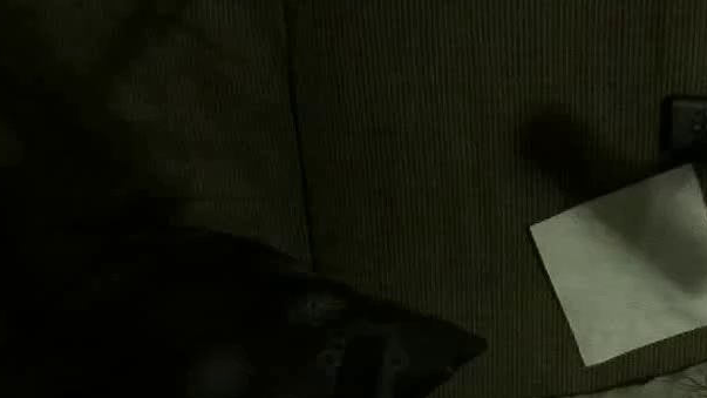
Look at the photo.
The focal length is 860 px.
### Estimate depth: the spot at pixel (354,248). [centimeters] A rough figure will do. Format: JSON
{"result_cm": 88}

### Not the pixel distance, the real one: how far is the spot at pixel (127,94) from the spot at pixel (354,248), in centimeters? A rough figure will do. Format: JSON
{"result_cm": 28}

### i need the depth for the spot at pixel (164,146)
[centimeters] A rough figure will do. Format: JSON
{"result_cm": 92}

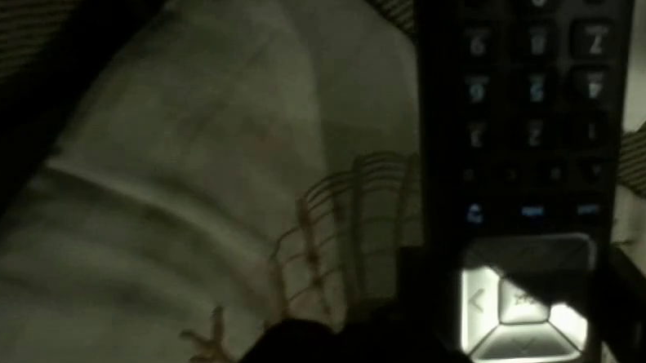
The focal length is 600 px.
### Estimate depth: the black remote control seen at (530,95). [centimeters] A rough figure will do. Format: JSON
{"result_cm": 13}

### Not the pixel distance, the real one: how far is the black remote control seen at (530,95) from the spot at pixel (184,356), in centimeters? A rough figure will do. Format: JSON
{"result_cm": 16}

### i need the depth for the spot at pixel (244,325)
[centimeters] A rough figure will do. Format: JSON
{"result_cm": 23}

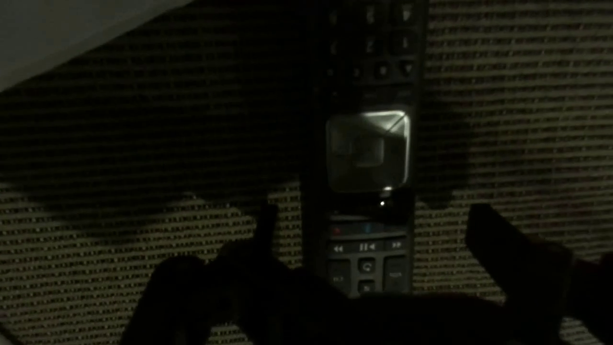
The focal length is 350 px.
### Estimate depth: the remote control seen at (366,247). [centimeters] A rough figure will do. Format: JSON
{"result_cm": 16}

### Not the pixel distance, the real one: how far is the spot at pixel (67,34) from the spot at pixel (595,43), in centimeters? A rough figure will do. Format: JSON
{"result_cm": 22}

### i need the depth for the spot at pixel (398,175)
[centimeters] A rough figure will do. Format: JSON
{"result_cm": 15}

